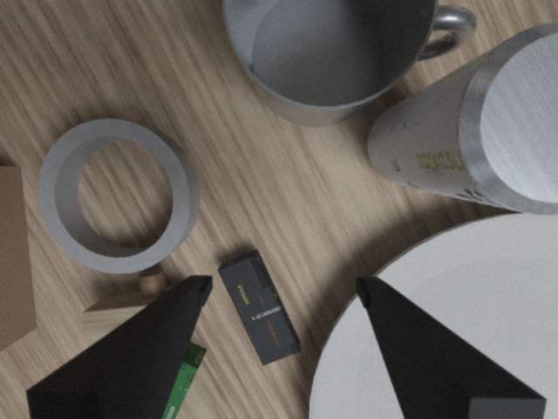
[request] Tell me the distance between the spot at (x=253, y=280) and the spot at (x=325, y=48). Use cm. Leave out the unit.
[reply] 16
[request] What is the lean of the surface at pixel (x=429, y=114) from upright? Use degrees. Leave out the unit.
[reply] 0
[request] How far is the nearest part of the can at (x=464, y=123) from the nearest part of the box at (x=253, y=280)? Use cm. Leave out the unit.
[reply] 9
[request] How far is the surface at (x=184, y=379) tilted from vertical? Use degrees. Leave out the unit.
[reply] 90
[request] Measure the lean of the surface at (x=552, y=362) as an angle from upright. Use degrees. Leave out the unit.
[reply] 90
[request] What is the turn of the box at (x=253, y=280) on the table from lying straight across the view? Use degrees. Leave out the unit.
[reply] 66
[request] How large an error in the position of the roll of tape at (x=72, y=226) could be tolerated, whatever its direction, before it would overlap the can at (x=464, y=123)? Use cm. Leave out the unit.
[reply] 11
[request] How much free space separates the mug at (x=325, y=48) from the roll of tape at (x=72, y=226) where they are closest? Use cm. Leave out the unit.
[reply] 6
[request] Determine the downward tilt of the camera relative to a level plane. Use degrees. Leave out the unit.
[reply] 82
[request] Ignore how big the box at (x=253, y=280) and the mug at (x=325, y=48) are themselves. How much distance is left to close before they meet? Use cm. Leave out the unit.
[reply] 9
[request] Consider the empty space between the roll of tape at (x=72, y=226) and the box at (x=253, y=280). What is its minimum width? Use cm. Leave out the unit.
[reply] 3
